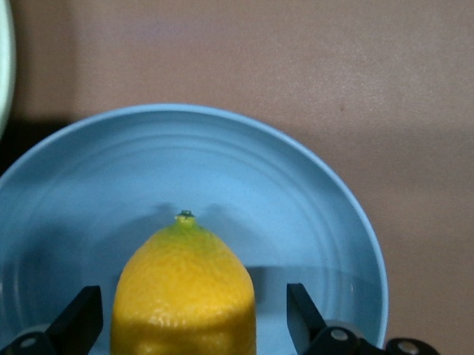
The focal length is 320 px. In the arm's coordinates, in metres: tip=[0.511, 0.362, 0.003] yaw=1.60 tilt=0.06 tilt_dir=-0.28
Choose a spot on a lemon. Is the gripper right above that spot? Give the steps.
Lemon: pixel (185, 296)
Spot straight below the gripper: (195, 285)
Offset right in the picture ~ 0.002 m
Offset up in the picture ~ 0.027 m (measured in the arm's xy plane; from this camera angle, the point appears below the landing spot)
Picture right, in the arm's axes = (cos(yaw), sin(yaw)) = (cos(1.60), sin(1.60)) = (-0.029, 1.000)
Picture up, in the arm's axes = (-sin(yaw), cos(yaw)) = (-1.000, -0.029)
Move = offset right * picture right + offset up * picture up = 0.002 * (-0.029, 1.000) + 0.027 * (-1.000, -0.029) = (-0.027, 0.001) m
Target = tip + move = (0.511, 0.362) + (-0.027, 0.001) = (0.484, 0.363) m
Length of the move = sqrt((-0.027)**2 + 0.001**2) = 0.027 m
Lined up (within 0.02 m)? 0.027 >= 0.02, so no
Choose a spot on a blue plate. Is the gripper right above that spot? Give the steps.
Blue plate: pixel (278, 182)
Spot straight below the gripper: (195, 285)
Offset right in the picture ~ 0.041 m
Offset up in the picture ~ 0.058 m
Picture right, in the arm's axes = (cos(yaw), sin(yaw)) = (cos(1.60), sin(1.60)) = (-0.029, 1.000)
Picture up, in the arm's axes = (-sin(yaw), cos(yaw)) = (-1.000, -0.029)
Move = offset right * picture right + offset up * picture up = 0.041 * (-0.029, 1.000) + 0.058 * (-1.000, -0.029) = (-0.059, 0.039) m
Target = tip + move = (0.511, 0.362) + (-0.059, 0.039) = (0.452, 0.401) m
Length of the move = sqrt((-0.059)**2 + 0.039**2) = 0.071 m
Lined up (within 0.02 m)? 0.071 >= 0.02, so no
